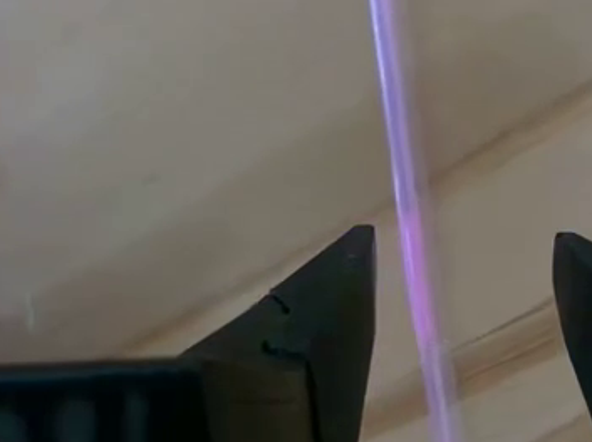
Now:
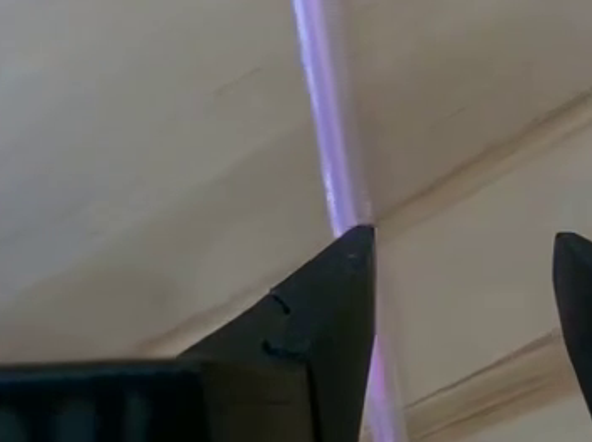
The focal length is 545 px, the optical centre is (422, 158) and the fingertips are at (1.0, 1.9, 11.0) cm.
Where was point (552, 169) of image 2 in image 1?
[579, 140]
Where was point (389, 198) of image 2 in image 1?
[442, 160]
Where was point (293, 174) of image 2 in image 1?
[361, 138]
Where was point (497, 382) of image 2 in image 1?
[537, 326]
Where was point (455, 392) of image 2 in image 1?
[501, 334]
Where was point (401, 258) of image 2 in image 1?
[450, 216]
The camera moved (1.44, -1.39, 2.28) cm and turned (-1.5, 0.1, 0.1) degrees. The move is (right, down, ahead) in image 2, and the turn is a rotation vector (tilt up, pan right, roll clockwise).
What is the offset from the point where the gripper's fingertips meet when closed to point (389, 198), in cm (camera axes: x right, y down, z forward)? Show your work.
Same point in image 1: (442, 160)
Lens distortion: small
Without the rotation = (442, 160) rotated by (1.5, -0.1, -0.1) degrees = (441, 146)
Shift in x = 441 - 389 = 52 px
Pixels from centre = 441 - 422 = 19 px
Depth = (focal length * move right - pixels from centre * move ahead) / shift = (545 * 1.44 - 19 * 2.28) / 52 = (784.8 - 43.32) / 52 = 741.48 / 52 = 14.3 cm
Right of the camera = (x - centre x) * depth / focal length = (389 - 422) * 14.3 / 545 = -0.9 cm
Down from the camera = (y - centre y) * depth / focal length = (198 - 158) * 14.3 / 545 = 1.0 cm
Offset = (right, down, depth) - fingertips = (-0.9, 1.0, 14.3) - (1.0, 1.9, 11.0) = (-1.9, -0.9, 3.3) cm
Would closing now pinch that exact spot? no
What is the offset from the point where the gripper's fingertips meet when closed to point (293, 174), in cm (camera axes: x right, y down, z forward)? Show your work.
Same point in image 1: (361, 138)
Lens distortion: small
Without the rotation = (361, 138) rotated by (1.5, -0.1, -0.1) degrees = (360, 124)
Shift in x = 360 - 293 = 67 px
Pixels from centre = 360 - 422 = -62 px
Depth = (focal length * move right - pixels from centre * move ahead) / shift = (545 * 1.44 - (-62) * 2.28) / 67 = (784.8 - (-141.36)) / 67 = 926.16 / 67 = 13.8 cm
Right of the camera = (x - centre x) * depth / focal length = (293 - 422) * 13.8 / 545 = -3.3 cm
Down from the camera = (y - centre y) * depth / focal length = (174 - 158) * 13.8 / 545 = 0.4 cm
Offset = (right, down, depth) - fingertips = (-3.3, 0.4, 13.8) - (1.0, 1.9, 11.0) = (-4.3, -1.5, 2.8) cm
Would closing now pinch that exact spot? no
